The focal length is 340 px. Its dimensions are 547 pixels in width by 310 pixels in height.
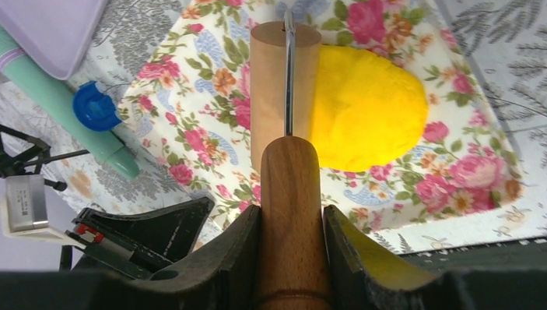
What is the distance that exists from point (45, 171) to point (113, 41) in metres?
0.41

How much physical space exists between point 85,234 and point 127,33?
0.567ft

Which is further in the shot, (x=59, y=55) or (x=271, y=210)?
(x=59, y=55)

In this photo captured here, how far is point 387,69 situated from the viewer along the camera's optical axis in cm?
19.6

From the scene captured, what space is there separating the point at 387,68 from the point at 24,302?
19.7 centimetres

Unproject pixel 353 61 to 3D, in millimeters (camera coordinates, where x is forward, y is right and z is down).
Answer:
(203, 49, -56)

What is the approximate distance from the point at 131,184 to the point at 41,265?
15.50 inches

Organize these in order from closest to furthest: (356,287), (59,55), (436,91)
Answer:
(356,287) < (436,91) < (59,55)

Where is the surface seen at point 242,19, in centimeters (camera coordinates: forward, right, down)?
(23.2, -2.0, -9.1)

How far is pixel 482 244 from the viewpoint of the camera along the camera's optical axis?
23.5 centimetres

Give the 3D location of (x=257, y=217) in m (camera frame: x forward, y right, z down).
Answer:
(0.130, -0.006, 0.024)

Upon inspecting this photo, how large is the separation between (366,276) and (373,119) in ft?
0.51

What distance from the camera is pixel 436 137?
0.21 metres

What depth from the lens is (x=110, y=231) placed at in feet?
0.97

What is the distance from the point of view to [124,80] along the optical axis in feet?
1.12

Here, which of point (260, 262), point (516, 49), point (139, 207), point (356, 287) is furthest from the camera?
point (139, 207)

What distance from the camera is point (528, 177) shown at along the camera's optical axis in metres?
0.19

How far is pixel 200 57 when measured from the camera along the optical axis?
10.63 inches

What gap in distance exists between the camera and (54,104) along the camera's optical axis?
380 mm

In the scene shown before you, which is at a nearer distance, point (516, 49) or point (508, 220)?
point (516, 49)

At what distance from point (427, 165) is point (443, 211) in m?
0.04

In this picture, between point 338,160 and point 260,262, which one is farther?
point 338,160

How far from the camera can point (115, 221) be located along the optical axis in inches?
11.99
